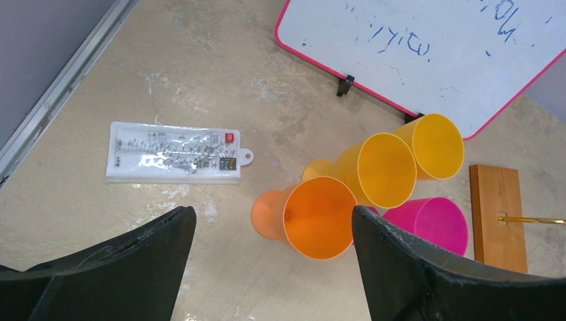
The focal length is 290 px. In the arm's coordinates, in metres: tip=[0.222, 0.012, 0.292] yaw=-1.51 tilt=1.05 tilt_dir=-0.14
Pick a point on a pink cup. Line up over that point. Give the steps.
Pink cup: at (431, 217)
Spot straight below the gripper: (215, 215)
Offset right in the image ≈ 0.267 m
Offset up in the image ≈ -0.002 m
Image right, in the arm's axes = (cos(yaw), sin(yaw)) = (cos(-1.51), sin(-1.51)) = (0.061, -0.998)
Image up, in the arm's axes = (-sin(yaw), cos(yaw)) = (0.998, 0.061)
Move = offset right * image right + offset up * image up = 0.267 * (0.061, -0.998) + (-0.002) * (0.998, 0.061) = (0.014, -0.267) m
New position = tip + move = (0.222, 0.012) + (0.014, -0.267) = (0.236, -0.255) m
Distance to move = sqrt(0.014^2 + (-0.267)^2) = 0.267 m
Lined up before moving (within 0.02 m)? 0.267 >= 0.02, so no
